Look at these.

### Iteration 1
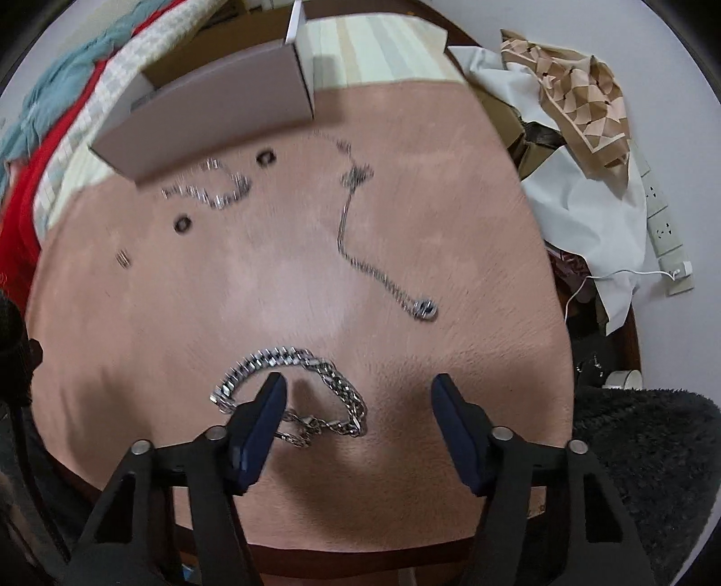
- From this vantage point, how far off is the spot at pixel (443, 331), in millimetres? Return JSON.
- {"value_mm": 136}
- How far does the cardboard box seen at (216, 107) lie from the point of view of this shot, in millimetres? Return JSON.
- {"value_mm": 136}
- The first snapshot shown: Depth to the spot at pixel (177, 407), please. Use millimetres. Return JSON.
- {"value_mm": 138}

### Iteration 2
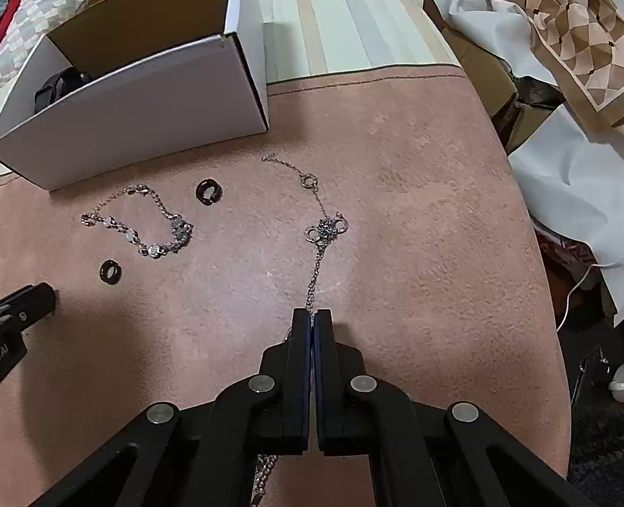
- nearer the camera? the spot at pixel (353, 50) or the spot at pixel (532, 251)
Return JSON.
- {"value": "spot at pixel (532, 251)"}
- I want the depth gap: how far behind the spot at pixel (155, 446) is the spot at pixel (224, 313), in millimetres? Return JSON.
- {"value_mm": 93}
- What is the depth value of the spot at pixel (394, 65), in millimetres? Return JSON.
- {"value_mm": 181}

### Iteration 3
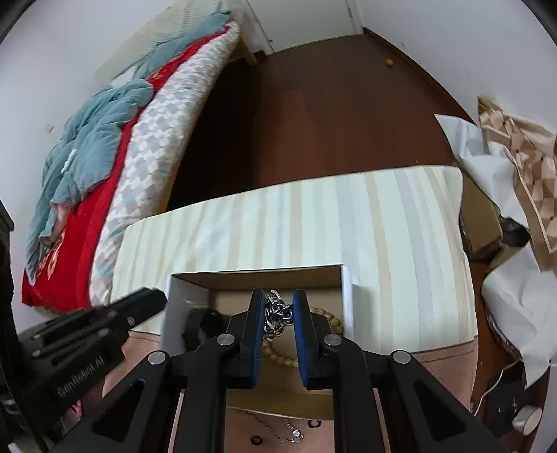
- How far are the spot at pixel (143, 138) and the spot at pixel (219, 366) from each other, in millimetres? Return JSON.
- {"value_mm": 682}
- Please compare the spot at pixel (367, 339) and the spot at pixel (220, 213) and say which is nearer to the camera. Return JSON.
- {"value": "spot at pixel (367, 339)"}
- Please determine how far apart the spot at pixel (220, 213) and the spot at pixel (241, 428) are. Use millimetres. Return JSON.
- {"value_mm": 289}
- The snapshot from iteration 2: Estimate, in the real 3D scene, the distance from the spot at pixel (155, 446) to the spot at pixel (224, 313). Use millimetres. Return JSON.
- {"value_mm": 94}
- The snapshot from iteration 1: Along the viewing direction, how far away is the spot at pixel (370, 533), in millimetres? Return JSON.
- {"value_mm": 117}
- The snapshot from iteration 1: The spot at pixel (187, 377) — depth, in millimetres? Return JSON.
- {"value_mm": 141}
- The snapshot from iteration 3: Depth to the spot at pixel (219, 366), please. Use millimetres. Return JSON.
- {"value_mm": 58}
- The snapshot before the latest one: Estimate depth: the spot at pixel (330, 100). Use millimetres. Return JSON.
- {"value_mm": 177}
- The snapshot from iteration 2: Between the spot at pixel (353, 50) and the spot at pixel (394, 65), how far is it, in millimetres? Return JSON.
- {"value_mm": 31}
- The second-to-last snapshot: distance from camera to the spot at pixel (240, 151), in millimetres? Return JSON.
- {"value_mm": 172}
